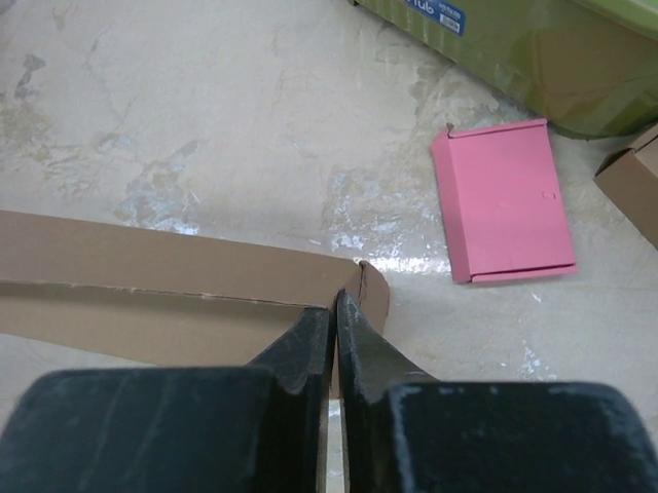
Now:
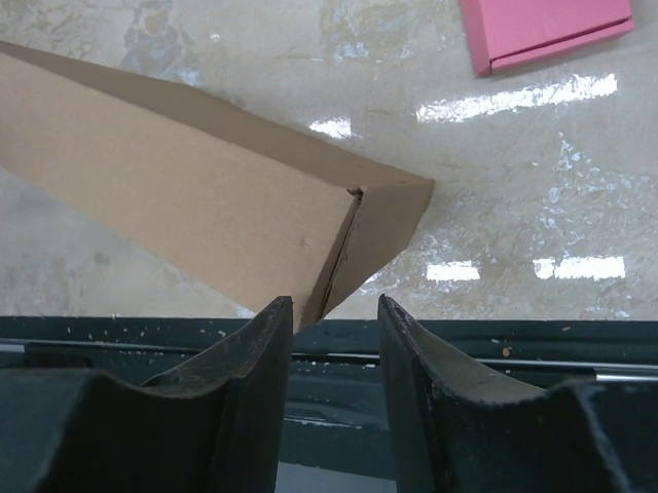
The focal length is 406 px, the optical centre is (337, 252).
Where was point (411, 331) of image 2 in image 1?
on the gripper
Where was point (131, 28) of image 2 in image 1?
[136, 179]
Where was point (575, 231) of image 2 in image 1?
hidden
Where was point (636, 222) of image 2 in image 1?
hidden
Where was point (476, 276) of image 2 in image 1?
hidden
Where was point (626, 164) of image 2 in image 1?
[577, 375]
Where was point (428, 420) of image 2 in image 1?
on the gripper
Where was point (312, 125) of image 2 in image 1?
hidden
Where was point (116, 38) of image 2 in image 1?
[118, 184]
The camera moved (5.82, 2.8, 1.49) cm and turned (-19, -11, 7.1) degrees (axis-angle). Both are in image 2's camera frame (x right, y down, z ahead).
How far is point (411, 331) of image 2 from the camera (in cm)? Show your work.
Same point in image 1: it moves with the camera, so can't triangulate
Depth by eye ≈ 10.4 cm
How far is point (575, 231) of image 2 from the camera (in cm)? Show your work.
Same point in image 1: hidden, so can't triangulate
Depth by eye ≈ 29.0 cm
